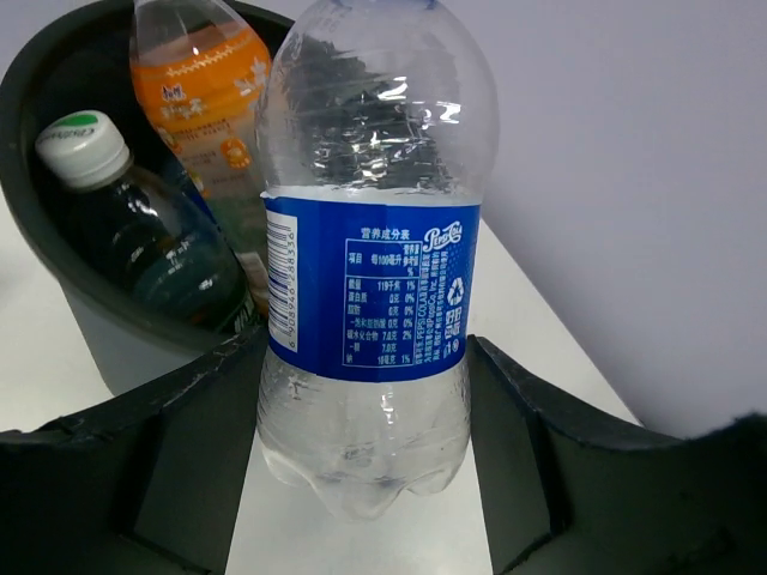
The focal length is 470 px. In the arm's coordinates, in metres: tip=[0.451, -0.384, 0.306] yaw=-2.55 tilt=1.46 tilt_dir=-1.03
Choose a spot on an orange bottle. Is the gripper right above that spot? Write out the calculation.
Orange bottle: pixel (206, 84)
Going straight down, the gripper lands at: (364, 344)
Gap right in the image: about -0.070 m
Gap up in the image: about 0.113 m
Image right, in the arm's axes = (cos(yaw), sin(yaw)) = (cos(-2.55), sin(-2.55)) = (-0.830, -0.558)
Image up, in the arm's axes = (-sin(yaw), cos(yaw)) = (0.558, -0.830)
Move = gap right * image right + gap up * image up = -0.070 * (-0.830, -0.558) + 0.113 * (0.558, -0.830) = (0.121, -0.055) m
Goal = tip + move = (0.451, -0.384) + (0.121, -0.055) = (0.572, -0.439) m
Distance to move = sqrt(0.121^2 + (-0.055)^2) = 0.133 m
Lined up (within 0.02 m)? 0.133 >= 0.02, so no
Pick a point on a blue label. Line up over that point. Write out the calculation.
Blue label: pixel (369, 252)
Going straight down, the gripper lands at: (364, 344)
Gap right in the image: about -0.017 m
Gap up in the image: about 0.004 m
Image right, in the arm's axes = (cos(yaw), sin(yaw)) = (cos(-2.55), sin(-2.55)) = (-0.830, -0.558)
Image up, in the arm's axes = (-sin(yaw), cos(yaw)) = (0.558, -0.830)
Move = gap right * image right + gap up * image up = -0.017 * (-0.830, -0.558) + 0.004 * (0.558, -0.830) = (0.016, 0.006) m
Goal = tip + move = (0.451, -0.384) + (0.016, 0.006) = (0.467, -0.378) m
Distance to move = sqrt(0.016^2 + 0.006^2) = 0.017 m
Lined up already (within 0.02 m)? 0.017 < 0.02, so yes
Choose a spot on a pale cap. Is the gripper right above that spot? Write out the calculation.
Pale cap: pixel (86, 151)
Going straight down, the gripper lands at: (364, 344)
Gap right in the image: about -0.105 m
Gap up in the image: about 0.082 m
Image right, in the arm's axes = (cos(yaw), sin(yaw)) = (cos(-2.55), sin(-2.55)) = (-0.830, -0.558)
Image up, in the arm's axes = (-sin(yaw), cos(yaw)) = (0.558, -0.830)
Move = gap right * image right + gap up * image up = -0.105 * (-0.830, -0.558) + 0.082 * (0.558, -0.830) = (0.133, -0.009) m
Goal = tip + move = (0.451, -0.384) + (0.133, -0.009) = (0.584, -0.393) m
Distance to move = sqrt(0.133^2 + (-0.009)^2) = 0.133 m
Lined up (within 0.02 m)? 0.133 >= 0.02, so no
